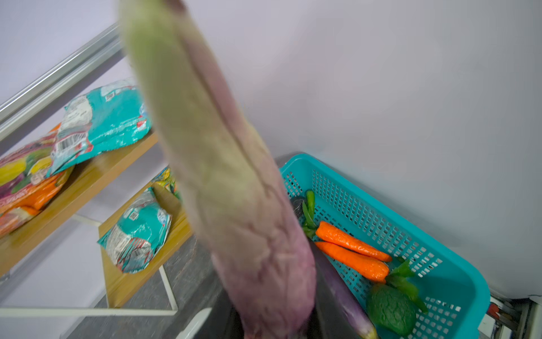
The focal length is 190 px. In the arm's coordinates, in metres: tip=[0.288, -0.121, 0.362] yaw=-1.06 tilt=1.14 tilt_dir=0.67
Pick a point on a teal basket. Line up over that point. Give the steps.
Teal basket: at (454, 291)
Going straight down, the gripper lands at: (271, 272)
Error right in the image ≈ 0.174 m
Error up in the image ≈ 0.007 m (measured parallel to the ground, though from here the point appears below the landing spot)
Image right, in the arm's axes = (cos(yaw), sin(yaw)) = (cos(-1.06), sin(-1.06)) = (0.489, -0.872)
Image up, in the arm's axes = (-sin(yaw), cos(yaw)) = (0.872, 0.489)
Move = error right × image right + error up × image up = 0.174 × (0.489, -0.872) + 0.007 × (0.872, 0.489) = (0.091, -0.148) m
New position = tip + move = (0.288, -0.121) + (0.091, -0.148) = (0.379, -0.269) m
Distance to move = √(0.091² + (-0.148)²) = 0.174 m
Lined up before the move (within 0.02 m)? 0.174 ≥ 0.02, so no
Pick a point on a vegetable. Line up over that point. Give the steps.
Vegetable: at (328, 232)
Going straight down, the gripper lands at: (271, 272)
Error right in the image ≈ 0.014 m
Error up in the image ≈ 0.113 m
Image right, in the arm's axes = (cos(yaw), sin(yaw)) = (cos(-1.06), sin(-1.06)) = (0.489, -0.872)
Image up, in the arm's axes = (-sin(yaw), cos(yaw)) = (0.872, 0.489)
Move = error right × image right + error up × image up = 0.014 × (0.489, -0.872) + 0.113 × (0.872, 0.489) = (0.105, 0.043) m
New position = tip + move = (0.288, -0.121) + (0.105, 0.043) = (0.393, -0.078) m
Distance to move = √(0.105² + 0.043²) = 0.113 m
Lined up before the move (within 0.02 m)? 0.113 ≥ 0.02, so no
